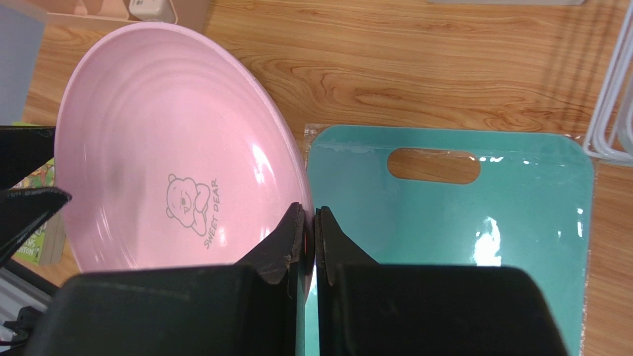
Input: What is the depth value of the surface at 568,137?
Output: 26.8 centimeters.
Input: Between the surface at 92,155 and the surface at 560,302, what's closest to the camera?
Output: The surface at 92,155.
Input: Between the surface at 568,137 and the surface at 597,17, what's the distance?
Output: 10.4 centimeters.
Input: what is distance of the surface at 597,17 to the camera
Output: 26.7 centimeters.
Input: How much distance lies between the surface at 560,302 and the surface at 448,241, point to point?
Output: 9.7 centimeters.
